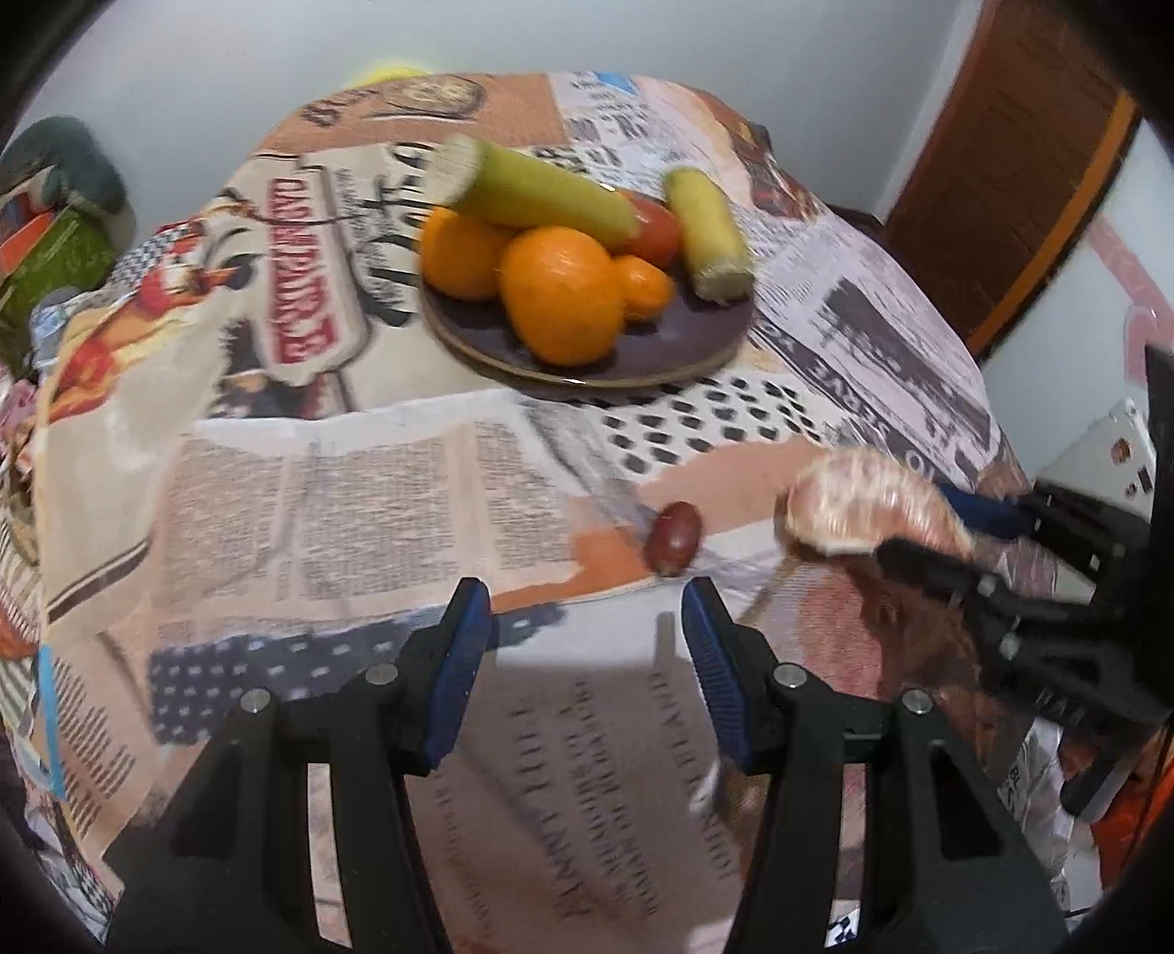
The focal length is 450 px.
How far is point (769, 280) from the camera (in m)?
0.277
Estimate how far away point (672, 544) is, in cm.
15.8
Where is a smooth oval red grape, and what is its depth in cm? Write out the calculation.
Pixel: (671, 536)
Opposite edges: (660, 576), (688, 503)
Apparent span = sqrt((688 - 660)**2 + (576 - 503)**2) = 78 px
Physical span ~ 2.9 cm
Distance from the camera = focal length * physical span / apparent span = 450 * 2.9 / 78 = 16.7 cm
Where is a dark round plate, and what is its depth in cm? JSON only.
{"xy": [660, 353], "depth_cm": 21.7}
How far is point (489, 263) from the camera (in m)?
0.191
